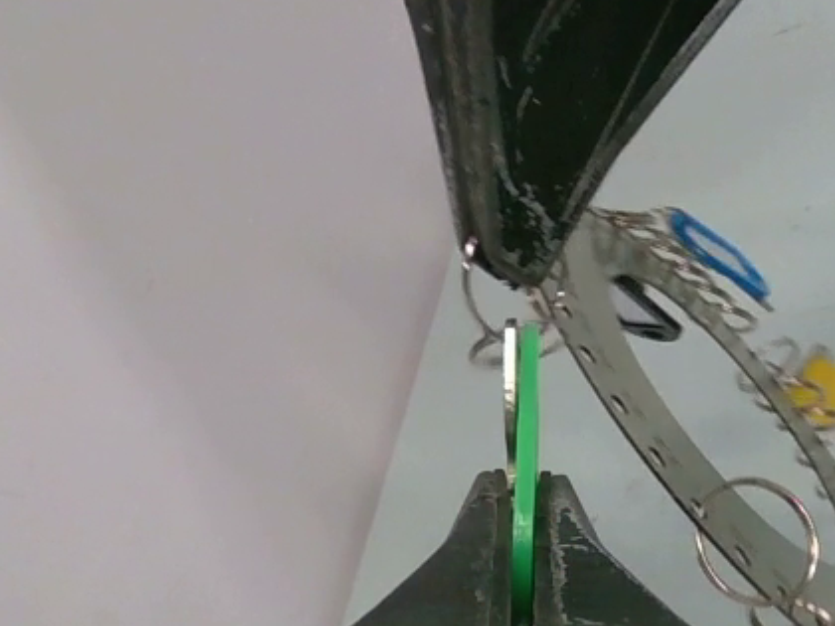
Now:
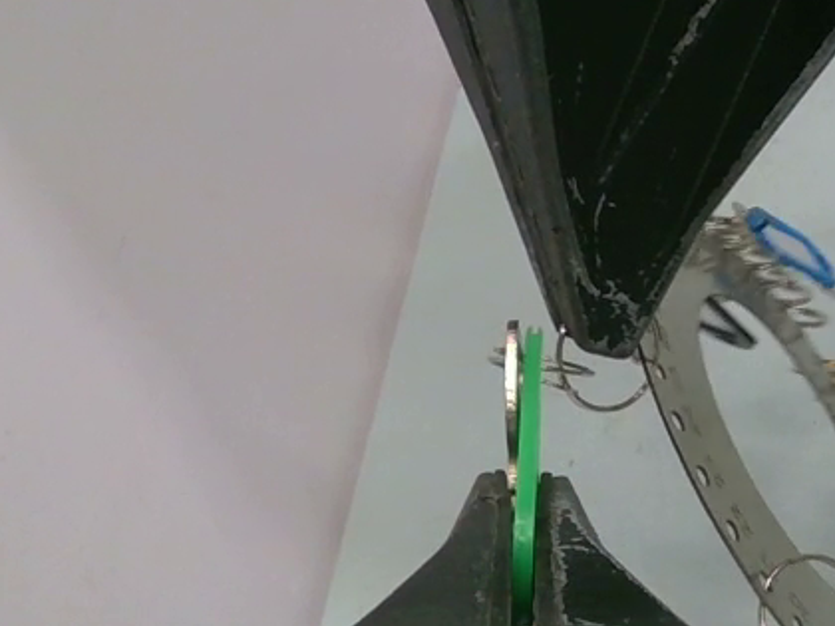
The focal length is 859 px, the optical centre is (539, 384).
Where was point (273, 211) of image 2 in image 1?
[304, 239]
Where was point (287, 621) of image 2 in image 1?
out of view
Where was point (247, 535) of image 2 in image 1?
[261, 561]
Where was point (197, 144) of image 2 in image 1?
[234, 170]
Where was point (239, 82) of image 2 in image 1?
[278, 111]
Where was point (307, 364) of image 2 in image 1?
[329, 392]
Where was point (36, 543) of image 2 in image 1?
[52, 561]
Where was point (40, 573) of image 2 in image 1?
[54, 591]
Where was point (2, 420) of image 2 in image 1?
[27, 436]
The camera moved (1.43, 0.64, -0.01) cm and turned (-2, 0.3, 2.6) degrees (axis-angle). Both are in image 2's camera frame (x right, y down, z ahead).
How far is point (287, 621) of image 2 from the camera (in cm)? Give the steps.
In image 1: out of view, so can't triangulate
Depth by eye ≈ 68.3 cm
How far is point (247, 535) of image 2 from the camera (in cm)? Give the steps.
In image 1: (261, 561)
Lens distortion: small
Without the rotation = (261, 561) rotated by (2, -0.3, -2.6) degrees = (266, 543)
Shift in x = 266 - 247 = 19 px
Pixels from centre = 266 - 539 = -273 px
Depth = (focal length * move right - pixels from centre * move ahead) / shift = (859 * 1.43 - (-273) * (-0.01)) / 19 = (1228.37 - 2.73) / 19 = 1225.64 / 19 = 64.5 cm
